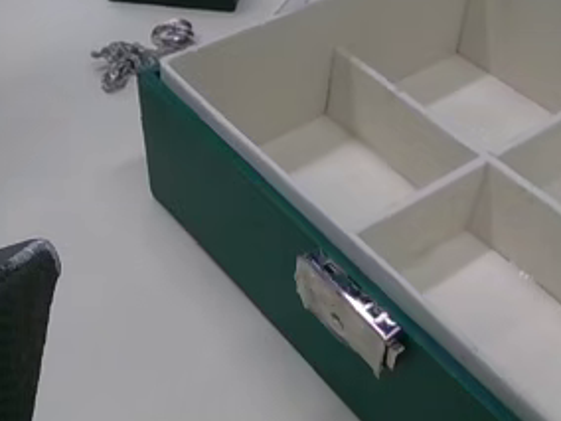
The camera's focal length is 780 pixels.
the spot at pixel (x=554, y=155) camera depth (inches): 11.5
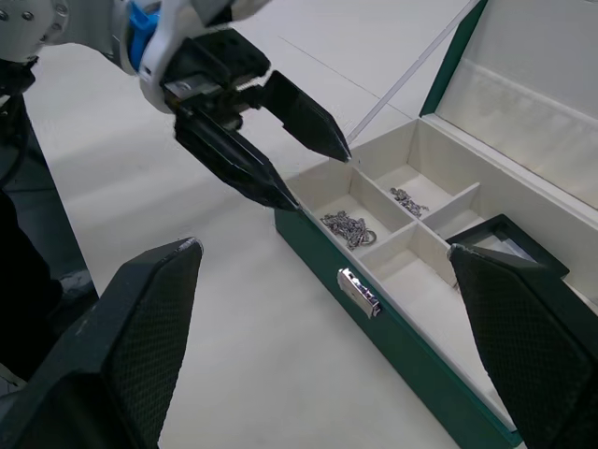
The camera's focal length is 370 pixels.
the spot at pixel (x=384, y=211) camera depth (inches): 12.9
